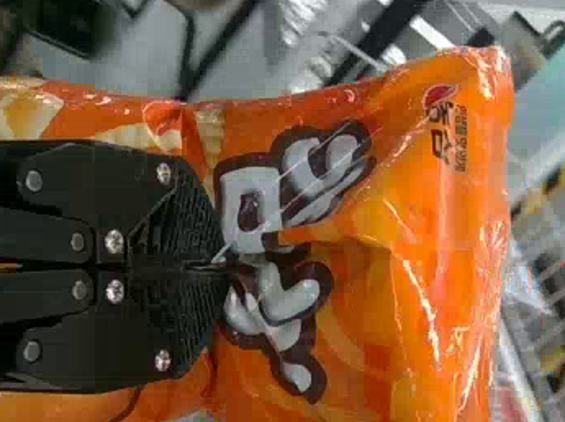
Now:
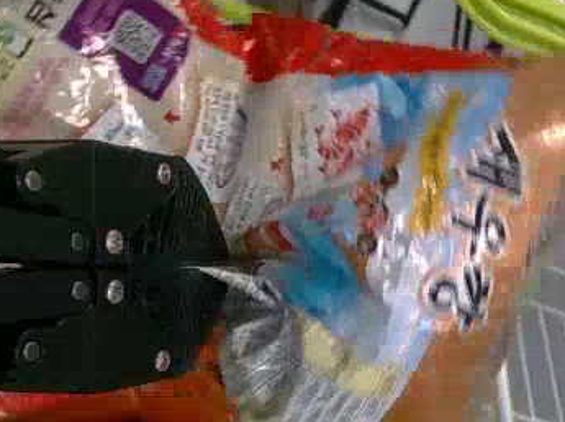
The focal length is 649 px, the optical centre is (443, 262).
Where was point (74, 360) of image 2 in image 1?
on the gripper
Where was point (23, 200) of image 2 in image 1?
on the gripper
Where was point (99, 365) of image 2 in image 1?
on the gripper
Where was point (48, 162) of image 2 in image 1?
on the gripper
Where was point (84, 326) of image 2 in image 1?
on the gripper
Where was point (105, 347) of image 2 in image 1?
on the gripper
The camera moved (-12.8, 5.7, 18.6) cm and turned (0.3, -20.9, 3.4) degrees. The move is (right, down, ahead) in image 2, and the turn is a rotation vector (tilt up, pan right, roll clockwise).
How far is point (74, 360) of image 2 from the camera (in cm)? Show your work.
In image 1: it moves with the camera, so can't triangulate
Depth by eye ≈ 11.8 cm
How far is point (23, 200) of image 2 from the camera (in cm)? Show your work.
In image 1: it moves with the camera, so can't triangulate
Depth by eye ≈ 10.8 cm
